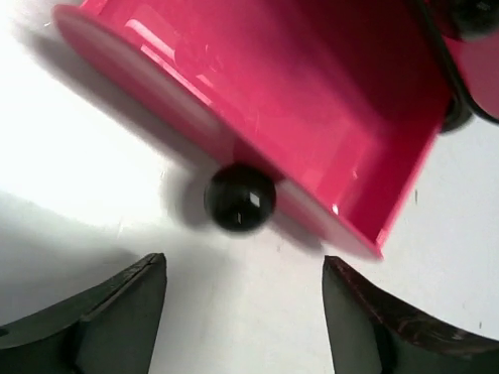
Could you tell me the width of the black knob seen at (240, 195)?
~1 in
